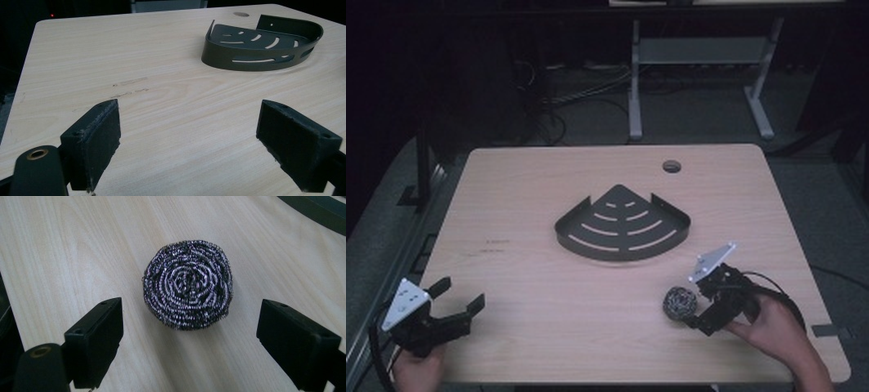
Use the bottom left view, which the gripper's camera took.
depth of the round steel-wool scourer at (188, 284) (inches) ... 4.2
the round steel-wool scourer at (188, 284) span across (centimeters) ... 5.5
